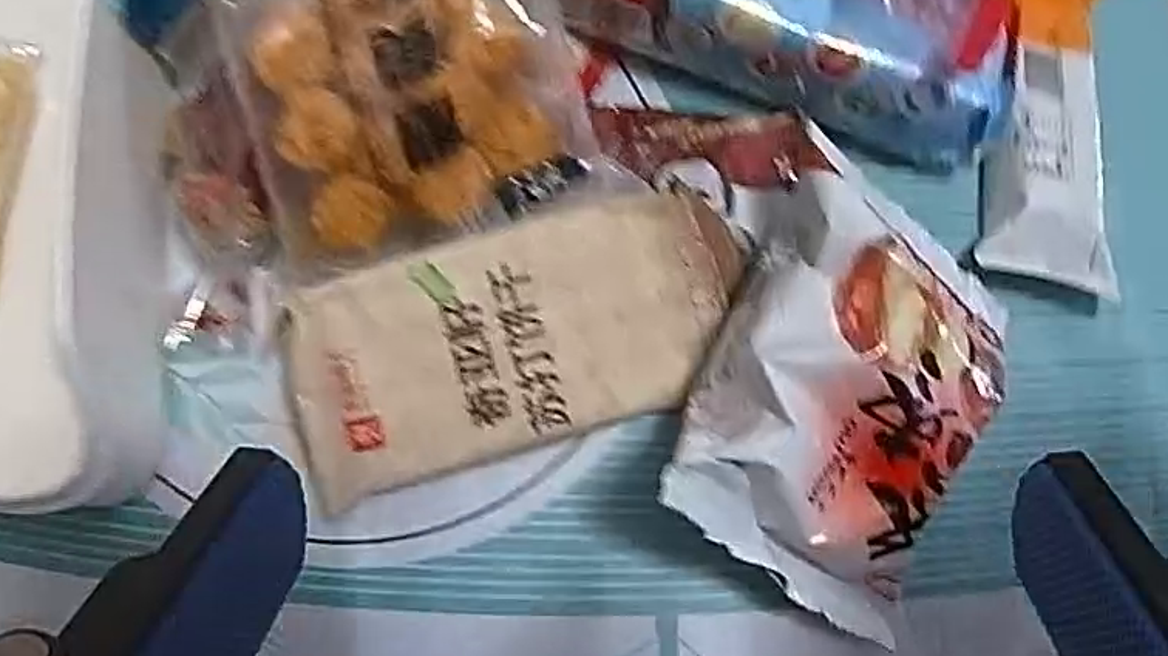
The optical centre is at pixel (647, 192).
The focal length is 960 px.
1. Where in 3D space is the red-and-white pouch, relative to the camera? Use the camera axes x right, y down, z forward and give the answer in millimetres.
(50, 46, 223)
2. Give me the signed offset of the beige cracker pack from the camera along each of the axes x right, y down, z forward, in millimetres.
(-38, 38, 245)
